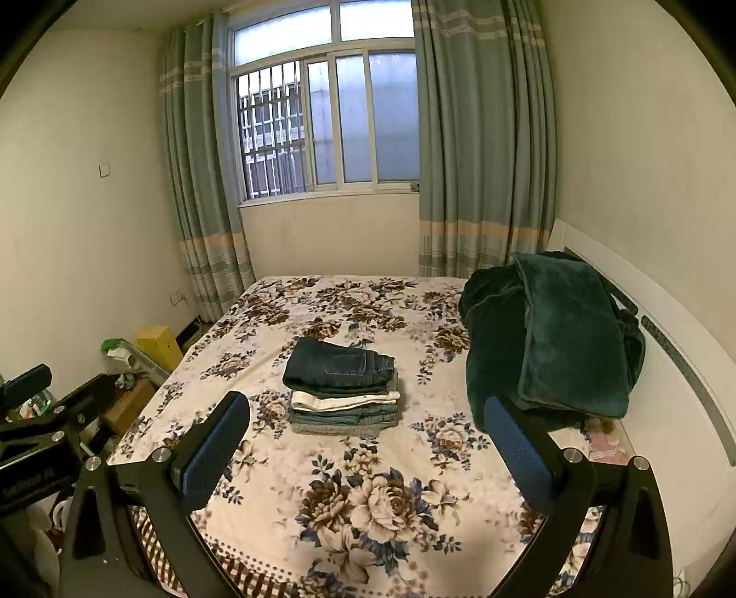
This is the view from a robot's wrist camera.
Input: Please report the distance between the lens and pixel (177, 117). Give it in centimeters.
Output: 130.1 cm.
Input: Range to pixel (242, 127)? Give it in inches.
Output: 64.5 in.
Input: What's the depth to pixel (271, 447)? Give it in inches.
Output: 28.9 in.
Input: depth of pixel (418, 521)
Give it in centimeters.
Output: 53.3 cm.
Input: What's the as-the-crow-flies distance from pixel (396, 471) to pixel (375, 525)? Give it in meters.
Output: 0.170 m.
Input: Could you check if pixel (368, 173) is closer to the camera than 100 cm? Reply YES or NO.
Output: NO.
